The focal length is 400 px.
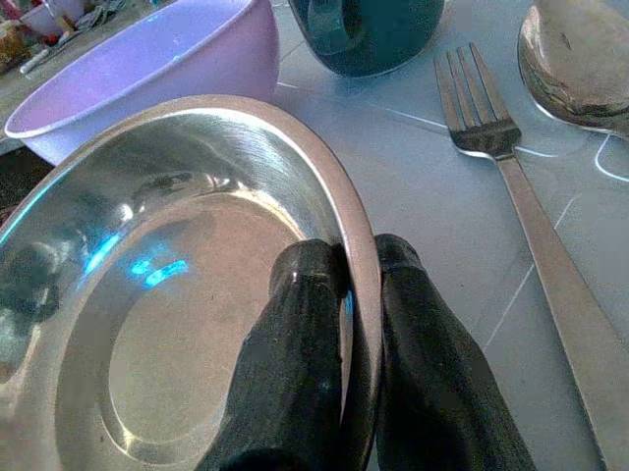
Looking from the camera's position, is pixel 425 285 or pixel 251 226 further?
pixel 251 226

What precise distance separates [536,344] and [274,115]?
9.3 centimetres

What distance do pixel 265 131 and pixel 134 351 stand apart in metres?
0.093

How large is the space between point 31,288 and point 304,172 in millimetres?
127

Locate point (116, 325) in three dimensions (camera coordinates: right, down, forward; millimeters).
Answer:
(-76, 36, 152)

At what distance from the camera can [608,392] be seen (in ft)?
0.287

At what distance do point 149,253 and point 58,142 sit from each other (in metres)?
0.070

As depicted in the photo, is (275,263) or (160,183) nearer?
(275,263)

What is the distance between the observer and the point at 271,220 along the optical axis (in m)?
0.135

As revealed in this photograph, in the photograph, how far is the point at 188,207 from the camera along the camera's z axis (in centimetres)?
15.6

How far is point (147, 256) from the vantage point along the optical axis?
0.523 ft

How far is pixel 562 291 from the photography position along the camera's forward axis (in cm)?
10.6

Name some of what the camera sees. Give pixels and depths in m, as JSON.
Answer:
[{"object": "steel plate", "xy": [176, 294], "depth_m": 0.144}]

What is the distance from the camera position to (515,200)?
13.0 centimetres

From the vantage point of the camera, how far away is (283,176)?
119mm

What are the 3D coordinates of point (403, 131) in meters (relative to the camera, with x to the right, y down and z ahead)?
(0.043, -0.048, 0.190)

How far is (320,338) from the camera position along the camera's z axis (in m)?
0.064

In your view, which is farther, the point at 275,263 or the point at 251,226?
the point at 251,226
